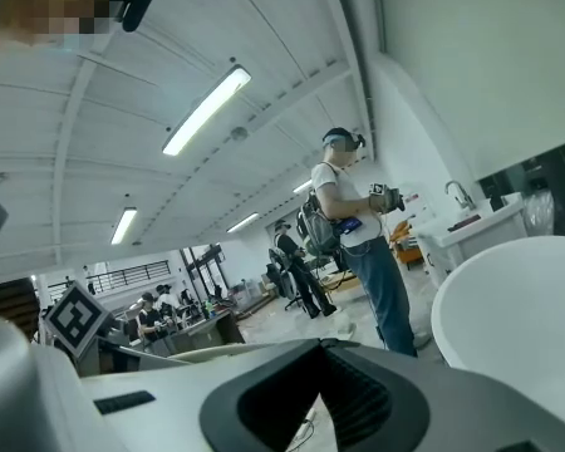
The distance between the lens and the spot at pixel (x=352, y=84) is 2.32 metres.
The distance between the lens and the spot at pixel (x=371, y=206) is 0.96 metres.
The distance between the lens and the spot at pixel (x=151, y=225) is 3.86 metres.
